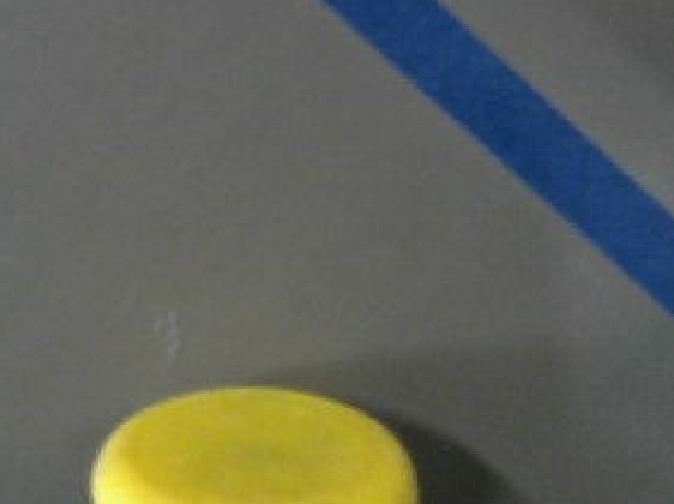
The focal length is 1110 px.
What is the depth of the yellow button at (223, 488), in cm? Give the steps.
True span ≈ 3.9 cm
Endpoints: (92, 488), (416, 488)
Span in the image = 416 − 92 = 324 px
Distance from the camera = focal length × true span / span in the image = 1110 × 3.9 / 324 = 13.4 cm
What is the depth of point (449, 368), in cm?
15.7
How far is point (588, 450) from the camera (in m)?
0.159
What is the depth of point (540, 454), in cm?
15.9
